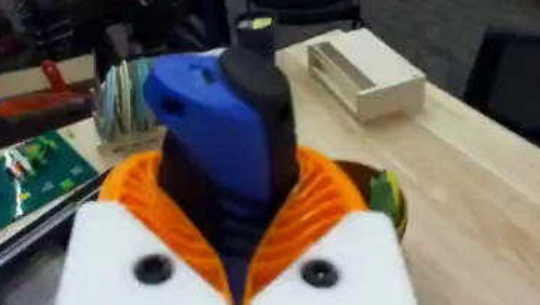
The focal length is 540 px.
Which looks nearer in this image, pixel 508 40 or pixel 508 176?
pixel 508 176

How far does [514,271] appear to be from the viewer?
2.018ft

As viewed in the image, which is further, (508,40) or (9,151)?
(508,40)

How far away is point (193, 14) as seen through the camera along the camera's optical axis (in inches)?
101.84

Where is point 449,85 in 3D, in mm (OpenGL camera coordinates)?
(793, 304, -2478)

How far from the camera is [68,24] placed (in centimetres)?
246.7

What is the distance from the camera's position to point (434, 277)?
61.6cm

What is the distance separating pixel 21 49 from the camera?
2.41 meters

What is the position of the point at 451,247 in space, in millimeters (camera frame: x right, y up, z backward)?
(206, -108, -646)

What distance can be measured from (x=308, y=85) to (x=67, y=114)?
1.837 ft

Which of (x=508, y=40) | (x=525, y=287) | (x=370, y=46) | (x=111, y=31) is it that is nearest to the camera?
(x=525, y=287)

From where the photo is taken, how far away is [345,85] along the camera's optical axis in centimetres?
88.0

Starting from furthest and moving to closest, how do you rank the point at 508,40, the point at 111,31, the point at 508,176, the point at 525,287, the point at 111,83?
the point at 111,31 > the point at 508,40 > the point at 111,83 > the point at 508,176 > the point at 525,287

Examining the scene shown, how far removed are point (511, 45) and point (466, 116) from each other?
1.059 feet

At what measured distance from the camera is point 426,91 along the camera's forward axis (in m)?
0.89

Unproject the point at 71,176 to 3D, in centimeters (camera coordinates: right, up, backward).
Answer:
(-29.6, -3.7, -78.8)

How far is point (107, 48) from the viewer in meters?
2.48

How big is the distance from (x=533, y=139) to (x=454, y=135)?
539 mm

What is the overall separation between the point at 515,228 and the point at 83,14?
7.601 feet

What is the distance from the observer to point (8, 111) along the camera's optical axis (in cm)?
114.0

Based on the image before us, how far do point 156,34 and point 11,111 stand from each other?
1460 millimetres

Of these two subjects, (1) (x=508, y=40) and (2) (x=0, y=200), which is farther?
(1) (x=508, y=40)

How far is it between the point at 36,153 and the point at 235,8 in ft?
8.74
